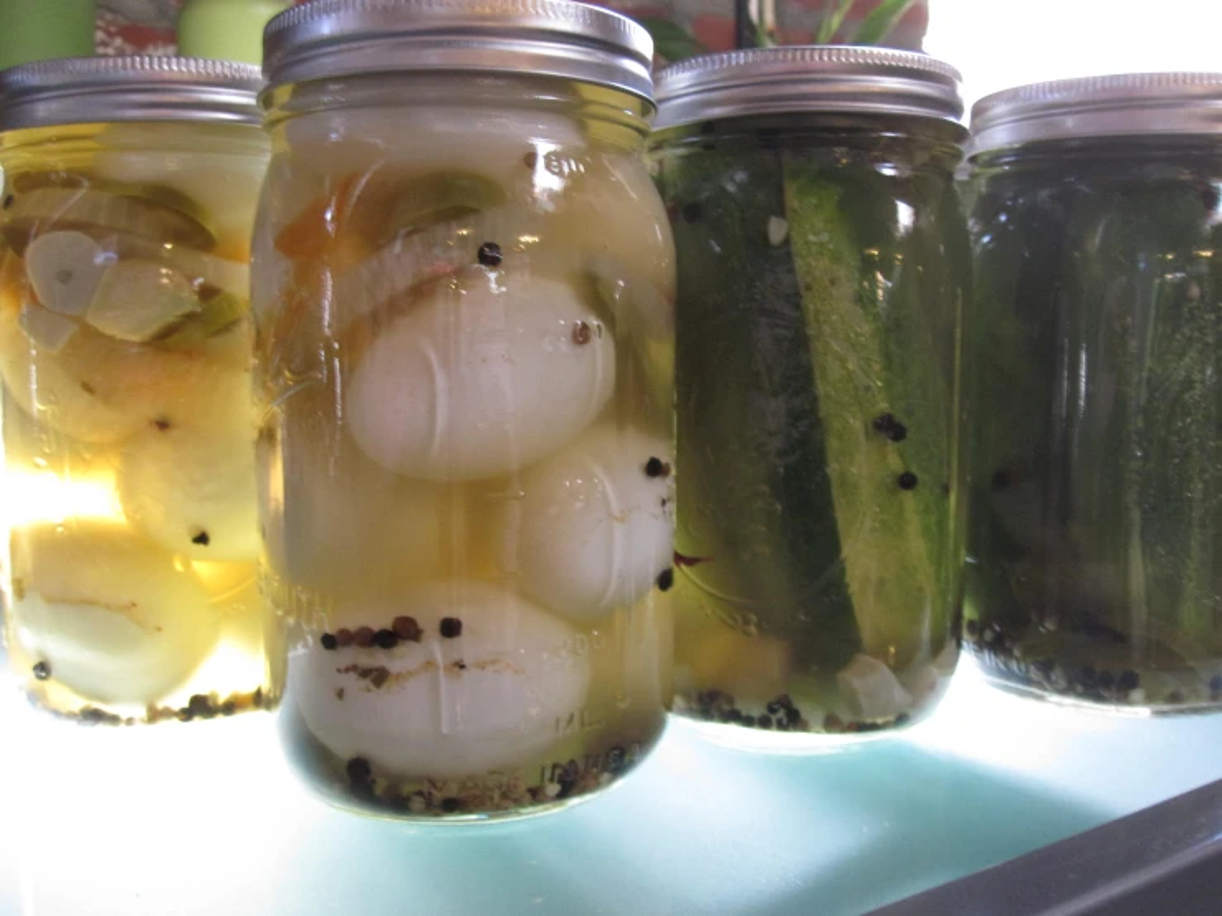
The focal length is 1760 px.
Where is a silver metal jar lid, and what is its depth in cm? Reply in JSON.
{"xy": [807, 85], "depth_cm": 44.1}
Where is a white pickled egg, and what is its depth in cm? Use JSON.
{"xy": [445, 683], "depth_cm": 40.0}
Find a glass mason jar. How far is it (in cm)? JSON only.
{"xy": [812, 386], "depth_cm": 45.0}
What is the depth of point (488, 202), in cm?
40.0
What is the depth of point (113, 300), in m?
0.439
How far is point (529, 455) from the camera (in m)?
0.403
